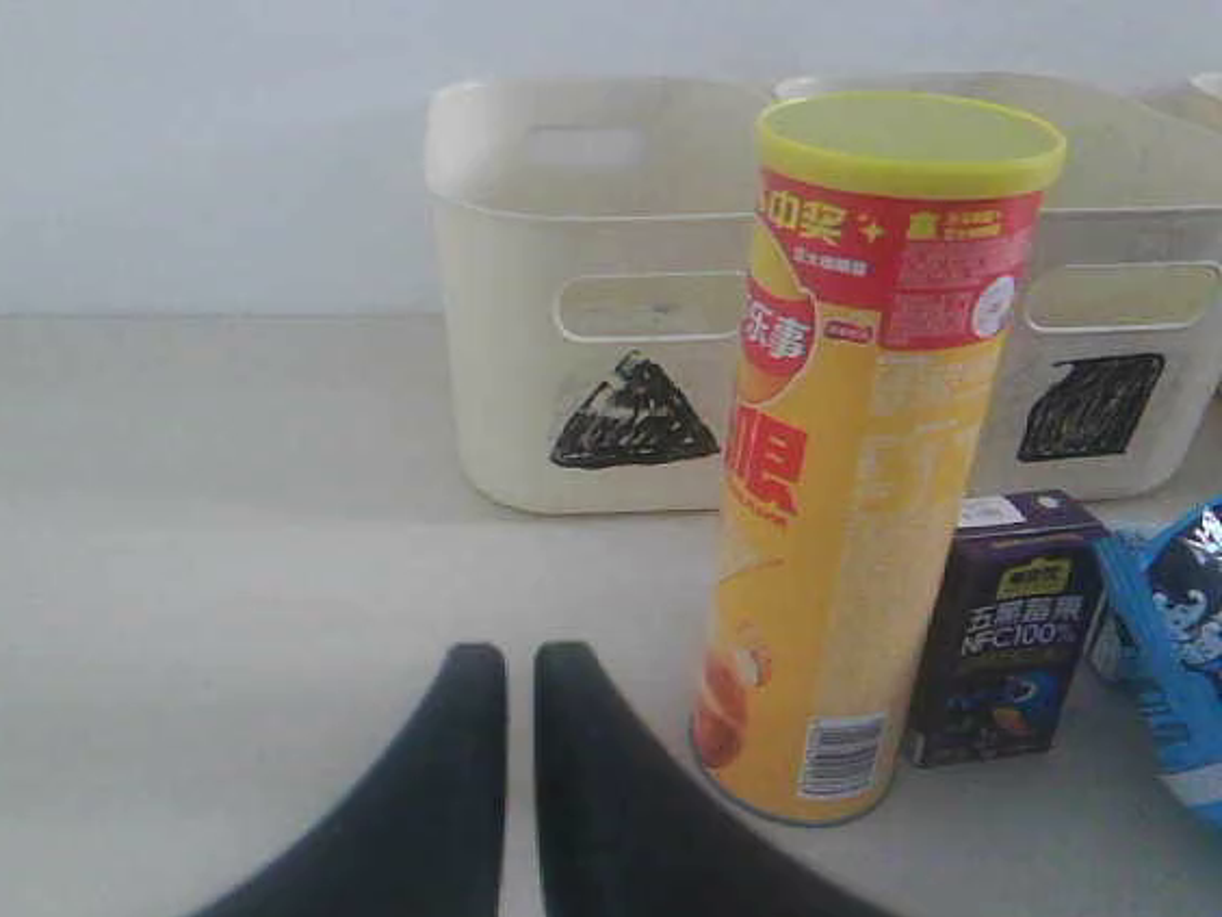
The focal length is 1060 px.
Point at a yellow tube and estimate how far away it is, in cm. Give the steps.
Position in the image: (863, 454)
Edges: (730, 417), (966, 483)
Size in pixels = √((966 − 730)² + (483 − 417)²) = 245 px
Physical size ≈ 6.1 cm
Depth = focal length × physical size ÷ size in pixels = 1060 × 6.1 ÷ 245 = 26.4 cm
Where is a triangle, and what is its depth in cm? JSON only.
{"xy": [635, 417], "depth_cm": 45.1}
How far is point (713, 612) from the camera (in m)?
0.321
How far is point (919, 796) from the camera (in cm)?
34.7
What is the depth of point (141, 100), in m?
0.614
